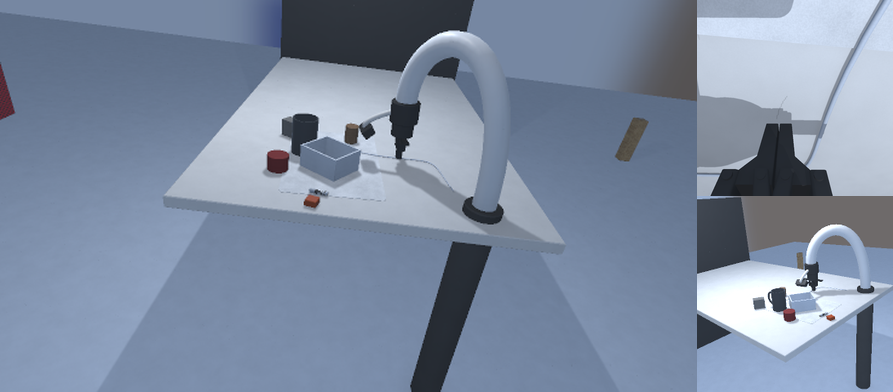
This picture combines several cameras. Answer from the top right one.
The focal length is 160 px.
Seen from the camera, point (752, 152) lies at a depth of 16 cm.
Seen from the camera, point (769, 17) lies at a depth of 7 cm.
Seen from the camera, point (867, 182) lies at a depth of 20 cm.
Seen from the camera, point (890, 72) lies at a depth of 9 cm.
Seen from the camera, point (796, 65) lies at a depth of 9 cm.
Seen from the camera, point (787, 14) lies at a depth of 7 cm.
